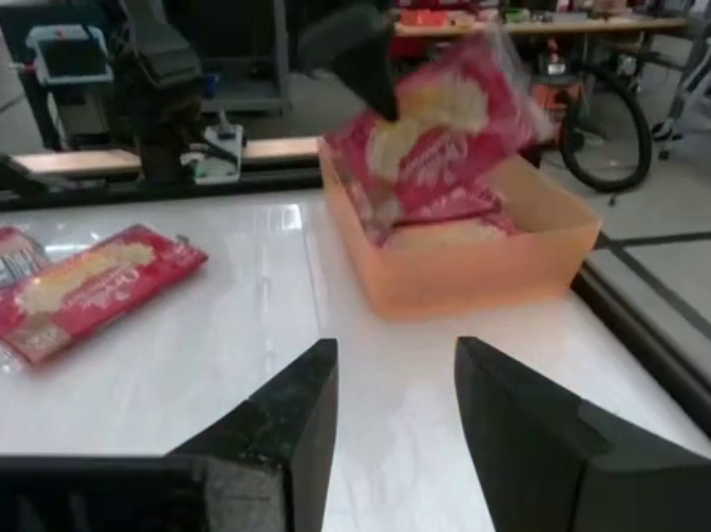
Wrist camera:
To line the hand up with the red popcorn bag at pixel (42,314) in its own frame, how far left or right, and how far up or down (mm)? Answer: left 236 and down 98
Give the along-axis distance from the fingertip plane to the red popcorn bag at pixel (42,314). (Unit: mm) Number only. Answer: 225
